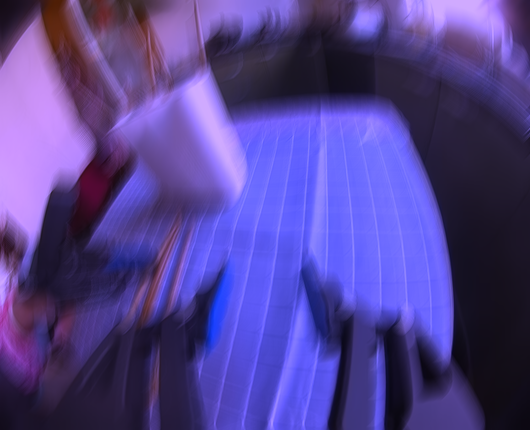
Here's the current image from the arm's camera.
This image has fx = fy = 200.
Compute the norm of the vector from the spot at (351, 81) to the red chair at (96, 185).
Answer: 174.0cm
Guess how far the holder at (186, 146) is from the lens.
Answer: 19.3cm
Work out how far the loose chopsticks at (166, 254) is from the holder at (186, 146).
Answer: 13.8cm
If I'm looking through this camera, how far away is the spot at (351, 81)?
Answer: 87.9cm
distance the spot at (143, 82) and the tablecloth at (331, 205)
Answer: 172.7cm
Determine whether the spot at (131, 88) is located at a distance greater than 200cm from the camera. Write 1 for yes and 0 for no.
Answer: 0
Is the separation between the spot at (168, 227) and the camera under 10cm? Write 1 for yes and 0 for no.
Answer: 0
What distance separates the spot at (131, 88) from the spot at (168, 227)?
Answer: 140.4cm
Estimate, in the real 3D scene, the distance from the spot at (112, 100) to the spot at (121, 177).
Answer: 73.0cm
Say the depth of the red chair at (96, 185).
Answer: 104.0cm
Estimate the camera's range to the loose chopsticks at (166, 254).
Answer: 24.0cm
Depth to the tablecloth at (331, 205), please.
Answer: 22.1cm
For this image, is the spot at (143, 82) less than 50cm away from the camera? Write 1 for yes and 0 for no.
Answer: 0
